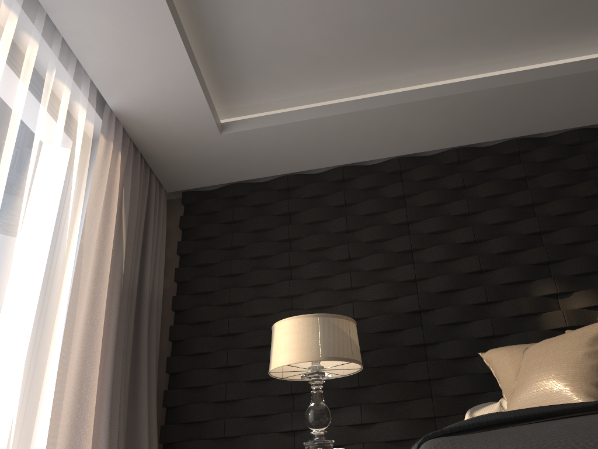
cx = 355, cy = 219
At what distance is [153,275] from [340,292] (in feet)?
4.07

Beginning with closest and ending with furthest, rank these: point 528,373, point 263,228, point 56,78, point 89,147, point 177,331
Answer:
point 528,373 → point 56,78 → point 89,147 → point 177,331 → point 263,228

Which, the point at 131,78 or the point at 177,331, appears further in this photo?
the point at 177,331

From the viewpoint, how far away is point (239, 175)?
364 centimetres

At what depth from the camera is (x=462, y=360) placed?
293cm

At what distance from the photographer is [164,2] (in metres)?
2.33

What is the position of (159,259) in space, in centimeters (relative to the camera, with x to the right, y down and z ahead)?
(-131, 27, 343)

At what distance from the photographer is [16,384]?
6.47 ft

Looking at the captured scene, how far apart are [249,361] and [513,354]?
159cm

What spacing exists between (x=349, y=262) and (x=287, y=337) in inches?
38.7

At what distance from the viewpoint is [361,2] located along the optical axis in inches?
103

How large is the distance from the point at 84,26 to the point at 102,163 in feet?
2.37

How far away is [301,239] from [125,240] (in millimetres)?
1083

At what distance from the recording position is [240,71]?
2.99 meters

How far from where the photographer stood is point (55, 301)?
2.28 metres

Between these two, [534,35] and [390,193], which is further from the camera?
[390,193]

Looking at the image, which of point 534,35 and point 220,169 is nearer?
point 534,35

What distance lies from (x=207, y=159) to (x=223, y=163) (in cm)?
11

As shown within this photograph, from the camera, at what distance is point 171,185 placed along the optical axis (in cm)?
369

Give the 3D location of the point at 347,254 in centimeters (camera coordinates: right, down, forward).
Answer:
(-5, 23, 330)

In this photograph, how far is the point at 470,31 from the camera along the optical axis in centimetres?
285

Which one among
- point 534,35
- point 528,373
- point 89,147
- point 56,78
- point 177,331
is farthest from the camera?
point 177,331

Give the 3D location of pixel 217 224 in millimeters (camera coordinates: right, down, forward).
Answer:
(-965, 34, 3592)
